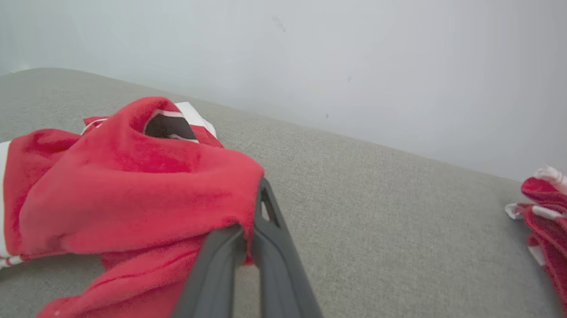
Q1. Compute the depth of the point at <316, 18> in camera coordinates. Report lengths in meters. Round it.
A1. 0.52 meters or so.

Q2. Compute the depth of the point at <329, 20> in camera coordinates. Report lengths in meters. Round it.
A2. 0.52 meters or so.

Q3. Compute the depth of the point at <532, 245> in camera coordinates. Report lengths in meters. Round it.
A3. 0.25 meters or so.

